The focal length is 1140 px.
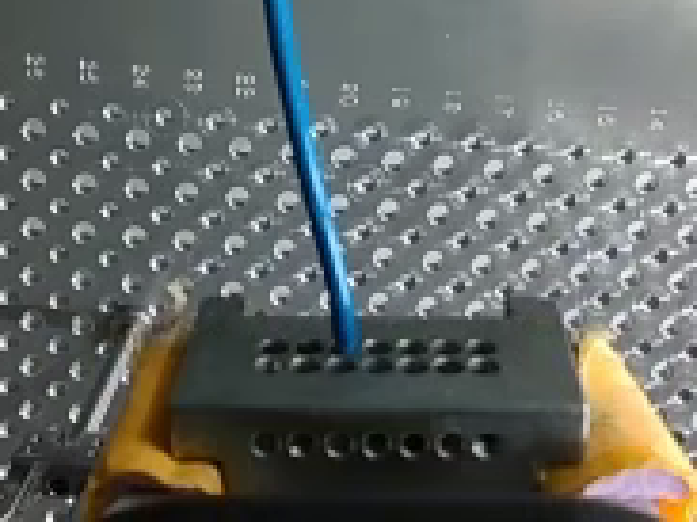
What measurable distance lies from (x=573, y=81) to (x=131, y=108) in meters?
0.170

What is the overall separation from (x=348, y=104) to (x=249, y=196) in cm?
5.4

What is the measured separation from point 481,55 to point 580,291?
10.6 centimetres

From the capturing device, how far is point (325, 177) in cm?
44.8

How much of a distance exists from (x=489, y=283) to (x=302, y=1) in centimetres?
13.5

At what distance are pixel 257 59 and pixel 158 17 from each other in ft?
0.131

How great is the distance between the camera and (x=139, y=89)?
436 millimetres

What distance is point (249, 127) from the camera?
0.441 metres

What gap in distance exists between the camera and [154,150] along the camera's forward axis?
44.5 centimetres

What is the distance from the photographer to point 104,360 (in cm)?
47.5

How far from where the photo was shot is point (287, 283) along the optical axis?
0.463 metres

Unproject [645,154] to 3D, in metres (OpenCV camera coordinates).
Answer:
(0.116, -0.042, 0.445)

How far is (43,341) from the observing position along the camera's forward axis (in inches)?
18.59

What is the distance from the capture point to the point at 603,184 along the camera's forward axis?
1.474 feet

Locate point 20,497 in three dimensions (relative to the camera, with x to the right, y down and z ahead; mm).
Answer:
(-99, 71, 351)

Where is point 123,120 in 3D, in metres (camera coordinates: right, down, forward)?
(-0.087, -0.054, 0.440)

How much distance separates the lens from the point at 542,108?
43.8 cm

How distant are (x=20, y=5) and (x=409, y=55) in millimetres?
146
